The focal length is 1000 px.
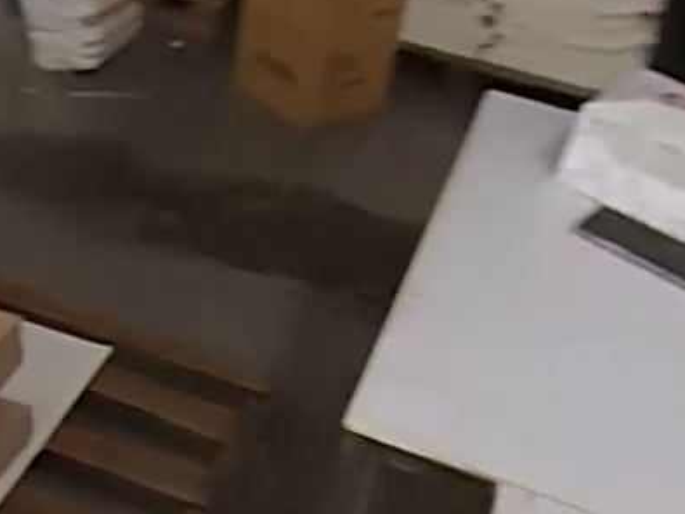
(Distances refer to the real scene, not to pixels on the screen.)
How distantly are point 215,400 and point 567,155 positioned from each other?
33.57 inches

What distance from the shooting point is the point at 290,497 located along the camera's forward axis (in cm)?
170.0

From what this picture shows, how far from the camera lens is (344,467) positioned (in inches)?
65.82

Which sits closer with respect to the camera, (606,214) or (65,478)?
(606,214)

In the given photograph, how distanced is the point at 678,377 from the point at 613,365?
0.07 m

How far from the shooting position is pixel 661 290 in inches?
49.62

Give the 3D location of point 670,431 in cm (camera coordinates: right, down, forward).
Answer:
(39.5, 21.4, 127.7)

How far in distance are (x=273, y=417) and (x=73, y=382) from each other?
370mm

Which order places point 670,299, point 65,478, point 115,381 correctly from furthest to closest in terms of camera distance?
point 115,381 > point 65,478 > point 670,299

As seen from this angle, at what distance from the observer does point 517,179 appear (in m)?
1.31

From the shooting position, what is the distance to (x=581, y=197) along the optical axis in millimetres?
1350

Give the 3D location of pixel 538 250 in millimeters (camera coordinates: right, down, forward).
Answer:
(240, -6, 1293)

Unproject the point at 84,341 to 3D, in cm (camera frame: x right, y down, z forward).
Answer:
(-49.3, 16.0, 186.0)

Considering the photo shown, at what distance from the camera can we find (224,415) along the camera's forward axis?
1812 mm

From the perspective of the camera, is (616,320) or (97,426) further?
(97,426)

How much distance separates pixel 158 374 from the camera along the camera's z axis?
6.198 feet

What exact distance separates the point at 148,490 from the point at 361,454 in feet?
1.19

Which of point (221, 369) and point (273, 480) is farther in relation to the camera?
point (221, 369)

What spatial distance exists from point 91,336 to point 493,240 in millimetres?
910

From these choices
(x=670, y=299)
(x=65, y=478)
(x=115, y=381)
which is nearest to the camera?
(x=670, y=299)

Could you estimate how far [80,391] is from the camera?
177.6 cm

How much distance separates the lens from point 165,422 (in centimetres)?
177.7

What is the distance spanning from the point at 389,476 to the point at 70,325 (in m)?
0.69
